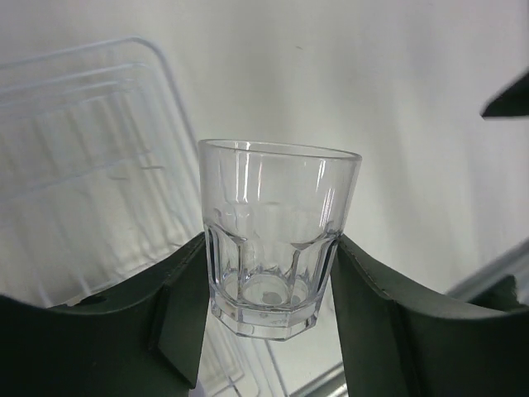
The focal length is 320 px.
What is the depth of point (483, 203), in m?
0.633
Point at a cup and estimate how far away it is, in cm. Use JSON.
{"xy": [276, 198], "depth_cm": 10.4}
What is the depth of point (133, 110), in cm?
33.8
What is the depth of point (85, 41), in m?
0.312
